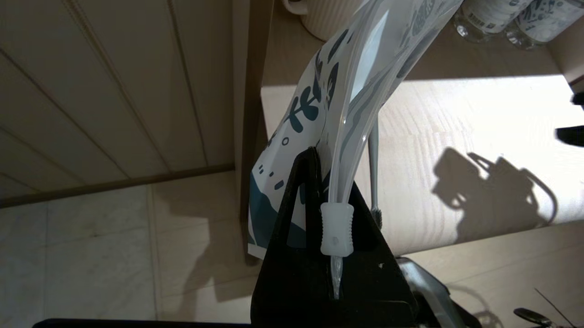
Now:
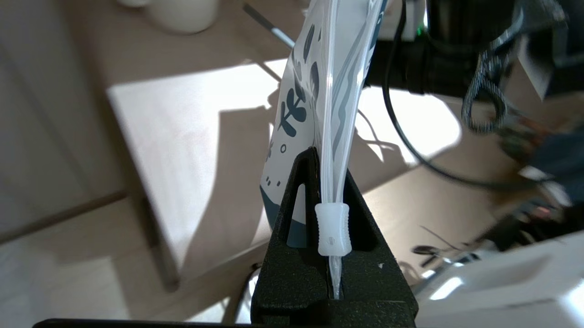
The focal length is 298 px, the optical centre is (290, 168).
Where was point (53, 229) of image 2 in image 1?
[172, 183]
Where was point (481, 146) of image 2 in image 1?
out of view
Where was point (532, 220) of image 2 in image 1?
out of view
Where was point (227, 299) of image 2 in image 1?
hidden
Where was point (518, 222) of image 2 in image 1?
out of view
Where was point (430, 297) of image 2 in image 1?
out of view
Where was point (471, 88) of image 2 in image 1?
out of view
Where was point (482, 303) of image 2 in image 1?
out of view
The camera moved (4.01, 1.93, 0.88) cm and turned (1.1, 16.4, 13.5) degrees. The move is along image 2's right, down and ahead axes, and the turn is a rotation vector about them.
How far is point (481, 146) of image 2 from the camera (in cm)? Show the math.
Same point in image 1: out of view, so can't triangulate
Depth ≈ 166.1 cm
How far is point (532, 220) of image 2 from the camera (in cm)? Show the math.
Same point in image 1: out of view, so can't triangulate
Depth ≈ 56.2 cm
